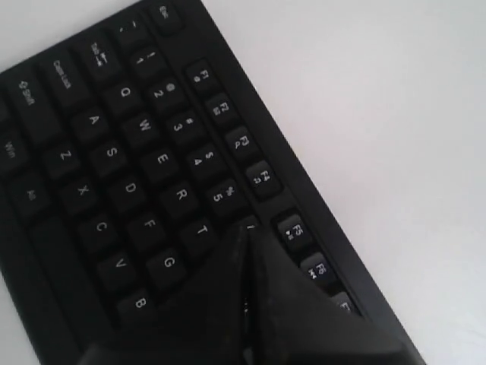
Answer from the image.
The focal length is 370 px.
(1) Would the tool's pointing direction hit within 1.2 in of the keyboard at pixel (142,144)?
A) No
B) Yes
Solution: A)
